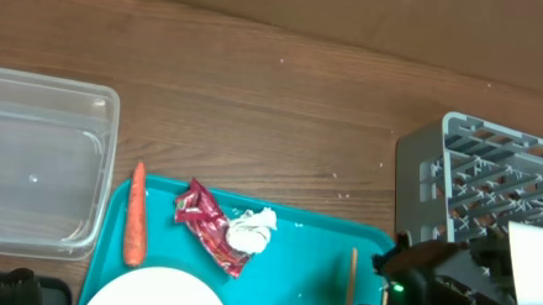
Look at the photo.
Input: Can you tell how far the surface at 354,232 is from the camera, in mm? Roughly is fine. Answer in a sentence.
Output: I'd say 595 millimeters.
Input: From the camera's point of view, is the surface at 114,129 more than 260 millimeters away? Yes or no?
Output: Yes
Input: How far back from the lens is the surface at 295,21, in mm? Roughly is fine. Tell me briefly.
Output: Around 687 millimeters.
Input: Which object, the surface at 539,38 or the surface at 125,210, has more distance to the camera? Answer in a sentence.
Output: The surface at 539,38 is further away.
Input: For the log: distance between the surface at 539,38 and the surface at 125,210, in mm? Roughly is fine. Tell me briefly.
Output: Around 714 millimeters, point to point.
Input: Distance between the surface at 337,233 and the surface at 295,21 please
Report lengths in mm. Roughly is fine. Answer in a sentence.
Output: The distance is about 358 millimeters.
